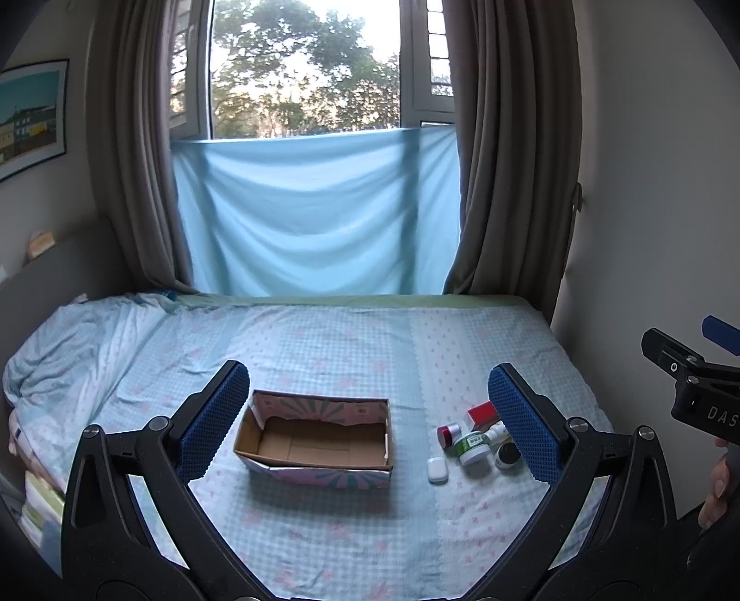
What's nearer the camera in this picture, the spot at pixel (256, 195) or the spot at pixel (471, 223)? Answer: spot at pixel (471, 223)
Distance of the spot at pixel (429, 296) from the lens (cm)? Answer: 105.0
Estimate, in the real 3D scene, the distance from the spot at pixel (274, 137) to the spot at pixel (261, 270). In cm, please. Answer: 60.6
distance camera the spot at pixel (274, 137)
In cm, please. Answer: 101.0
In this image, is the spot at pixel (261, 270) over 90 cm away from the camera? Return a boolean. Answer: true
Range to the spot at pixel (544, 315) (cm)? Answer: 103.6
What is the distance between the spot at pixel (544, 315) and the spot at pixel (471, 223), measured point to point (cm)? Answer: 52.3
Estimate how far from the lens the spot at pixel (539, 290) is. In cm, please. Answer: 102.9
